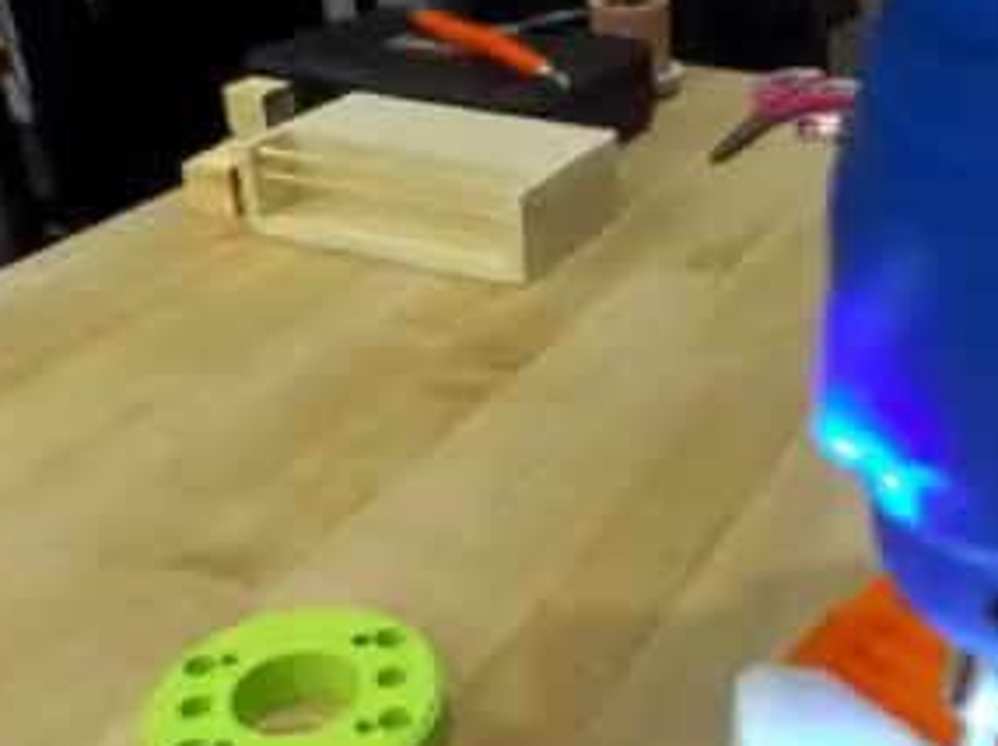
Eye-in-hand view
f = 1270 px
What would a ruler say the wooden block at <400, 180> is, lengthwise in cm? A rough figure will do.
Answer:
21 centimeters
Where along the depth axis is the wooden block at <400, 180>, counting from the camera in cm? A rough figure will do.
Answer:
70 centimeters
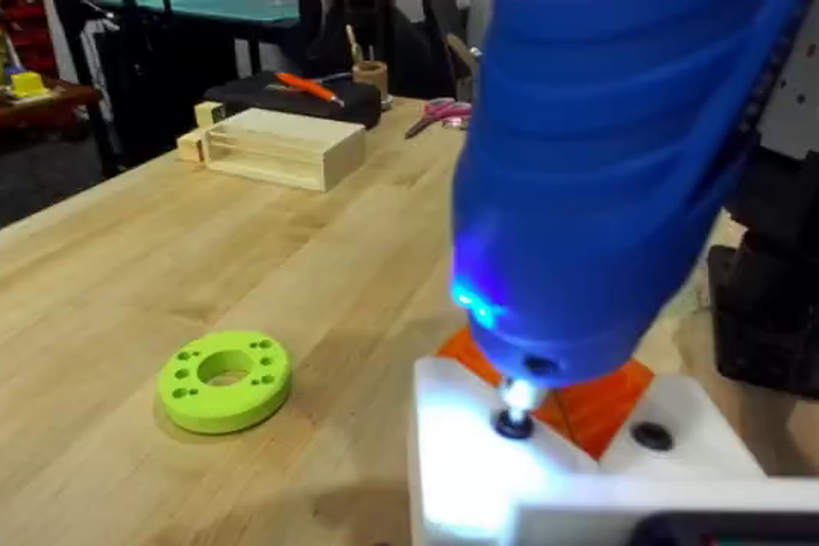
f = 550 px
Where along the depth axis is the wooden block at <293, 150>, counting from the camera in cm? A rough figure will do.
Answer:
69 centimeters
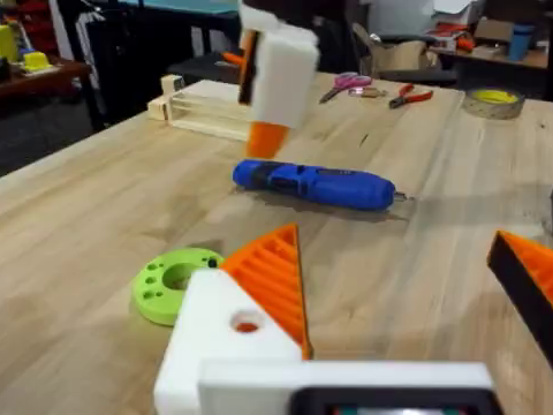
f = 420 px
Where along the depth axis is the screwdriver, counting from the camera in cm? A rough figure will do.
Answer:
49 centimeters
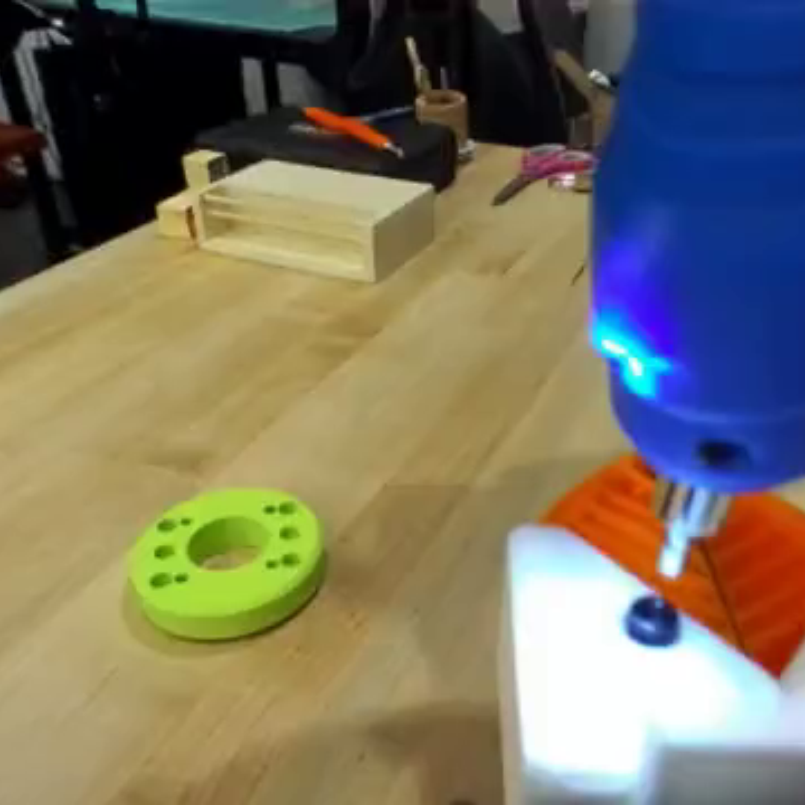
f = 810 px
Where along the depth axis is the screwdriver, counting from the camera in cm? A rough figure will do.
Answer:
85 centimeters
